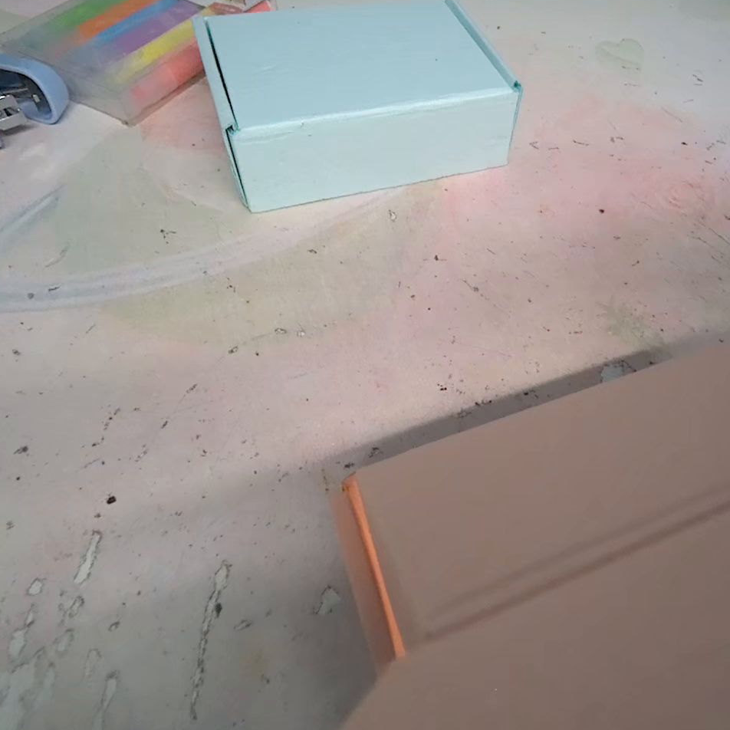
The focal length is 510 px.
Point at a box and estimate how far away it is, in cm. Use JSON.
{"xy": [360, 97], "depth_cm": 25.8}
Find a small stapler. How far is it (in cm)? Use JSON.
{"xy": [2, 87], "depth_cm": 27.6}
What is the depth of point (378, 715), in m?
0.101
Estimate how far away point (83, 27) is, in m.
0.320
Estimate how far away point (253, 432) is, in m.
0.205
